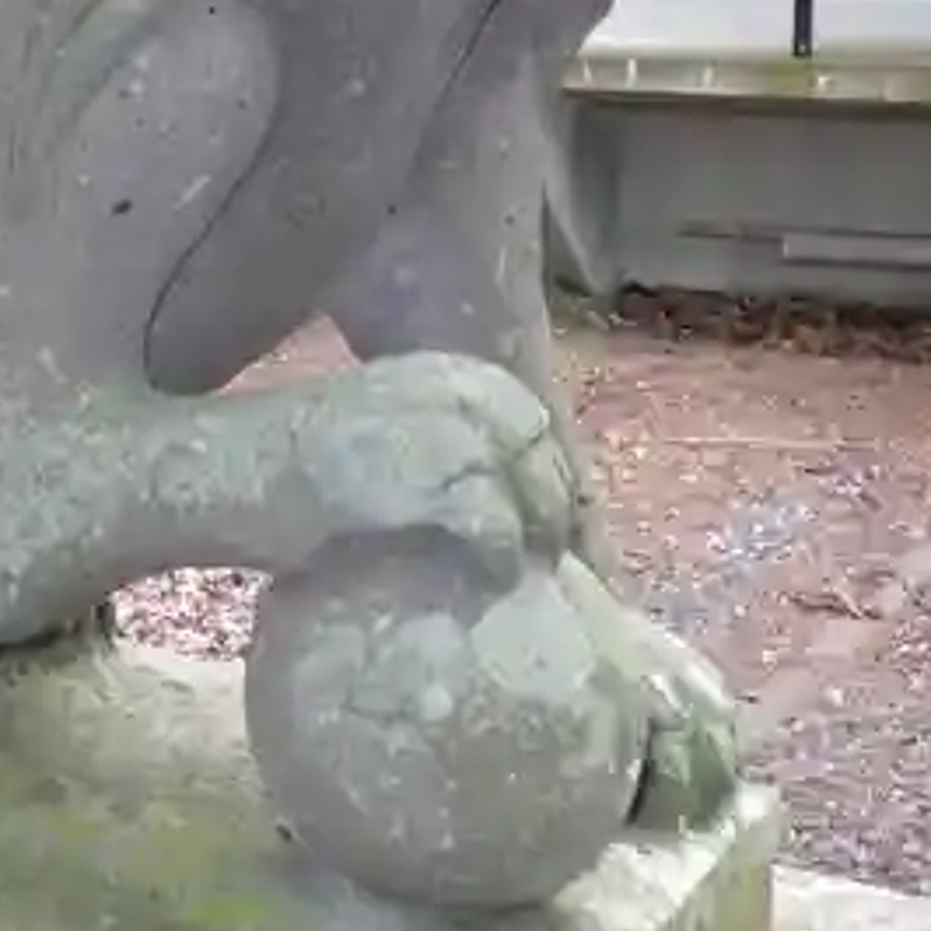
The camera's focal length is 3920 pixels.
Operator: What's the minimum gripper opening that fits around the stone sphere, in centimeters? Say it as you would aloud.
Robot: twenty-one centimetres
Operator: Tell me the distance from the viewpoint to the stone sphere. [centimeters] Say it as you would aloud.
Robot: one hundred ninety-four centimetres
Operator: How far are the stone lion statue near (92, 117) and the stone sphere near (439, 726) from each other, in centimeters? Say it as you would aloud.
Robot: thirty-five centimetres
